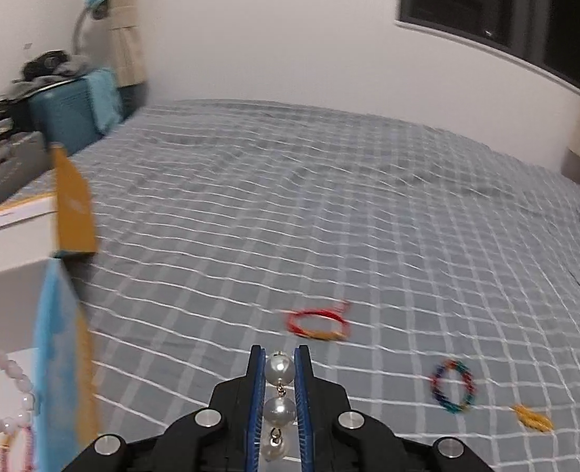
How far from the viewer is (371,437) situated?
6.2cm

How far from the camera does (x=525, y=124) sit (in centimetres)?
93.0

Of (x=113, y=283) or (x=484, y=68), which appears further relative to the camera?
(x=484, y=68)

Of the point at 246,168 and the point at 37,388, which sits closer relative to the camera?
the point at 37,388

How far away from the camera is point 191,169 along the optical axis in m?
0.77

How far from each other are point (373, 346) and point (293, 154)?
63.5 cm

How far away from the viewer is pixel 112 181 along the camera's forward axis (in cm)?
70.5

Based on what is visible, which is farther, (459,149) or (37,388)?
(459,149)

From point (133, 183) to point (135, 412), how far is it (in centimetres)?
57.9

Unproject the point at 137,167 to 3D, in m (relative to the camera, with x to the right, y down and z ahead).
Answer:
(-0.400, -0.192, 0.783)

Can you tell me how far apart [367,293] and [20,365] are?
0.47m

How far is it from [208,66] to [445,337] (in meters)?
1.19

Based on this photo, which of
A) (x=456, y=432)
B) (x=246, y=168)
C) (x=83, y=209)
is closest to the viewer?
(x=456, y=432)

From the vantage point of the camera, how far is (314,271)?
1.543 ft

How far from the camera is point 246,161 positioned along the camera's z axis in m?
0.83

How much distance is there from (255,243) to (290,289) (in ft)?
0.40

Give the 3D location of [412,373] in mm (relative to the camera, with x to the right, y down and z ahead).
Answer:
(138, 150, 320)

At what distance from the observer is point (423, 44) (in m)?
0.91

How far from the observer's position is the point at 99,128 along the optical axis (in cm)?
101.0

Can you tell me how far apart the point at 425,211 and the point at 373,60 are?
0.62 metres

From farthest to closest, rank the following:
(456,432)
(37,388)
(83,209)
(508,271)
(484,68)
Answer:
(484,68), (508,271), (83,209), (456,432), (37,388)

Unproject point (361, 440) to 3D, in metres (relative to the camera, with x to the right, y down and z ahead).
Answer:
(0.017, 0.046, 0.061)

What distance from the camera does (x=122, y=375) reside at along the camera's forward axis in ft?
0.94
